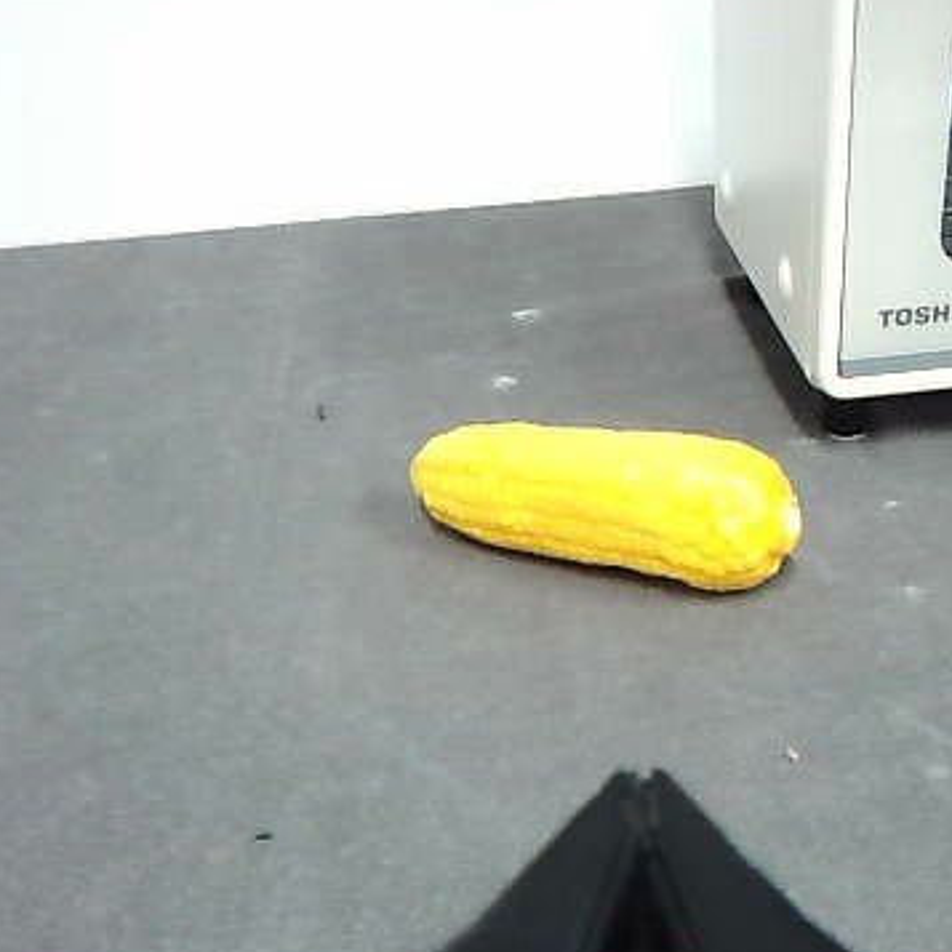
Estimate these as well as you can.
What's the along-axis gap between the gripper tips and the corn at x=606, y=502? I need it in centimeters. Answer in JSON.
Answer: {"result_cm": 24.3}
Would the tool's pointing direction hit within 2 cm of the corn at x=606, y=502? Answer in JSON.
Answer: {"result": false}
